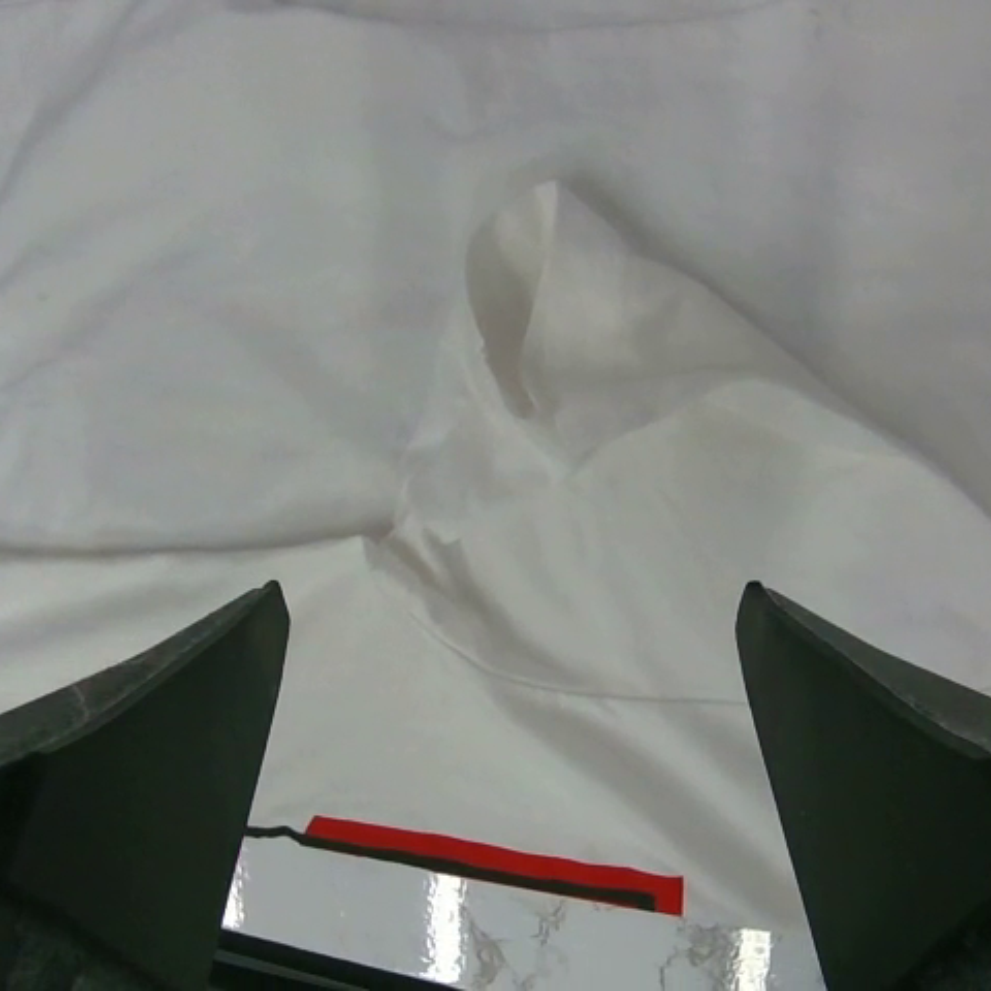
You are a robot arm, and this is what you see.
If the gripper slid straight sideways into the red strip, which side of the red strip, as the camera sees it, would take the hit, left or right? -> right
Suppose I mirror this picture across its vertical axis. Would the white cloth at column 199, row 345 then appear on the right or left? -> right
